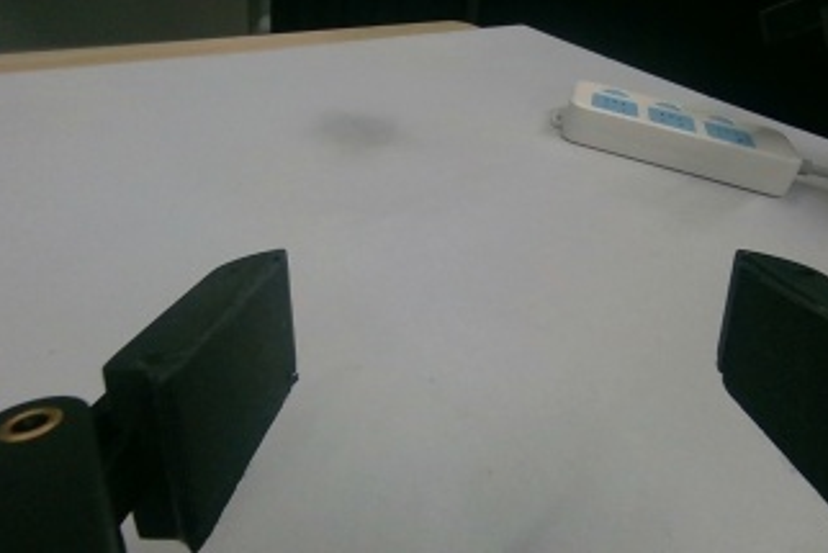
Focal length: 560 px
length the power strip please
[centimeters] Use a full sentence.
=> Lengthwise, the power strip comes in at around 16.3 cm.
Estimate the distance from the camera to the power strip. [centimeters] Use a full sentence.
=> From the viewpoint of this photo, the power strip is 39.1 cm away.
